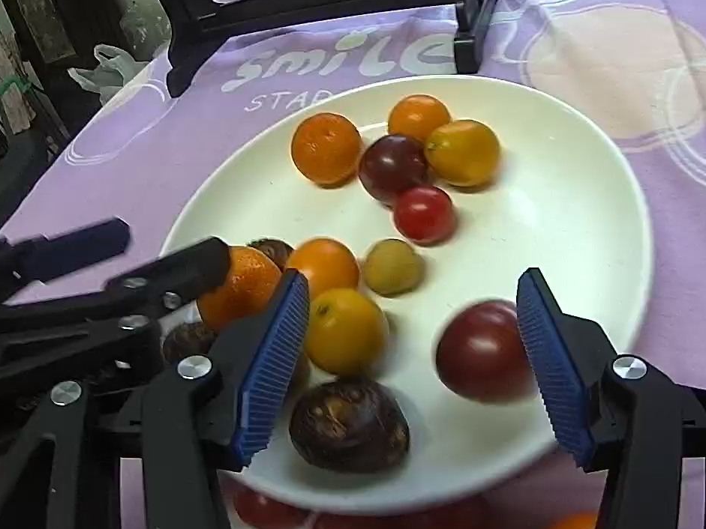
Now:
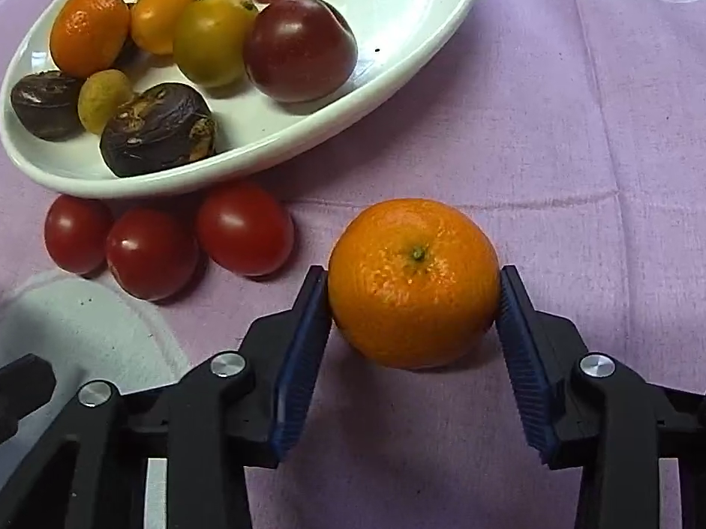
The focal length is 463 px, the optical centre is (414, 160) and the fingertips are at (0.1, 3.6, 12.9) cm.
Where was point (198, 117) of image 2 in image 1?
[394, 424]
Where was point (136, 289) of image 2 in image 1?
out of view
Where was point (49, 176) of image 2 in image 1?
[247, 475]
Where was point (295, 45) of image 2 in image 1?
[488, 368]
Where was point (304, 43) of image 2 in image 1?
[496, 367]
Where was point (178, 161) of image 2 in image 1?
[378, 465]
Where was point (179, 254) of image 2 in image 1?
out of view
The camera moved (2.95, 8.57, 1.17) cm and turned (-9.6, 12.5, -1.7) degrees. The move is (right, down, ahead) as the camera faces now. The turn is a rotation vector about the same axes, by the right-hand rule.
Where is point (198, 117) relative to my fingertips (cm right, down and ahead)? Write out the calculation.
In image 1: (394, 424)
Lens distortion: too large to triangulate
Depth by eye ≈ 14.4 cm
Right of the camera ≈ -7.3 cm
Down from the camera ≈ -1.5 cm
Offset = (right, down, depth) - fingertips = (-7.3, -1.5, 14.4) - (0.1, 3.6, 12.9) = (-7.4, -5.1, 1.5) cm
If I closed now, would that point be between the fingertips? no
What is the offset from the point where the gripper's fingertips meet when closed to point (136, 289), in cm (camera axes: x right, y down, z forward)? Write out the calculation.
In image 1: out of view, so can't triangulate
Depth by eye ≈ 12.2 cm
Right of the camera ≈ -8.7 cm
Down from the camera ≈ 4.0 cm
Offset = (right, down, depth) - fingertips = (-8.7, 4.0, 12.2) - (0.1, 3.6, 12.9) = (-8.8, 0.4, -0.7) cm
If I closed now, would that point be between the fingertips? no
